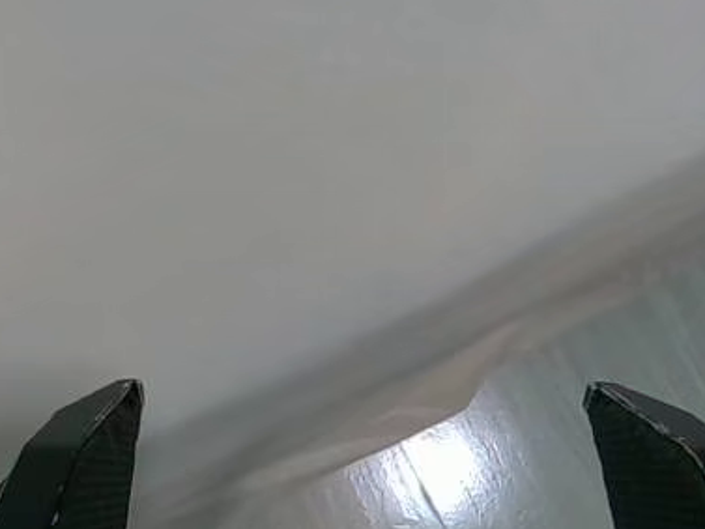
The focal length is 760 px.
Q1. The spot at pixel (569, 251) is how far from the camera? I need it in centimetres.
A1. Approx. 27.1 cm.

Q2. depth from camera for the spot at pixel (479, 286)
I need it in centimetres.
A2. Approx. 26.1 cm.

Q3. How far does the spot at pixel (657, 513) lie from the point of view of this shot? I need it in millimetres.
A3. Approx. 92 mm.

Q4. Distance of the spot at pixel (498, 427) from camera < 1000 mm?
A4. Yes.

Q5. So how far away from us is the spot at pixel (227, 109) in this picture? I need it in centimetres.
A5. Approx. 26.0 cm.

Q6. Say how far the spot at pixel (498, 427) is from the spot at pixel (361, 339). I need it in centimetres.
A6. Approx. 49.8 cm.

